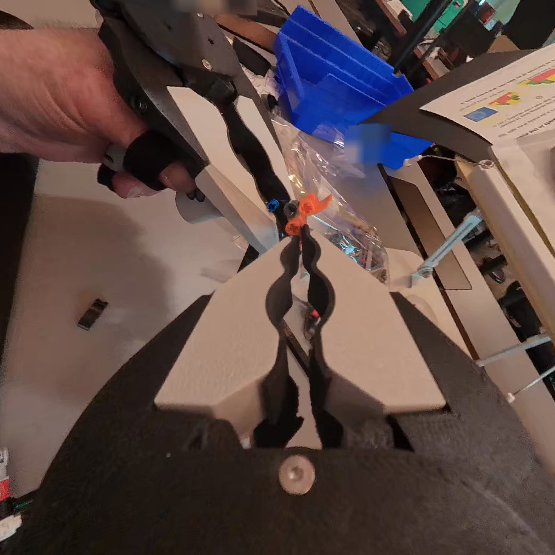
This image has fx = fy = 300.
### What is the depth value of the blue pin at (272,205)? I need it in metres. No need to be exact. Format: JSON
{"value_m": 0.17}

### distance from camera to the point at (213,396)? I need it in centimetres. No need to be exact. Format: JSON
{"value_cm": 7}

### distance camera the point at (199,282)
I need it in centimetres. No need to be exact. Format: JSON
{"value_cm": 28}

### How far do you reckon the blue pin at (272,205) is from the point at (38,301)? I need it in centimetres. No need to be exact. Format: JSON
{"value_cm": 18}

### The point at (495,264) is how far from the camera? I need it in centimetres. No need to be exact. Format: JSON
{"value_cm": 178}

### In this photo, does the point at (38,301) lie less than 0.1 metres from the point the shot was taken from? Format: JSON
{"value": false}

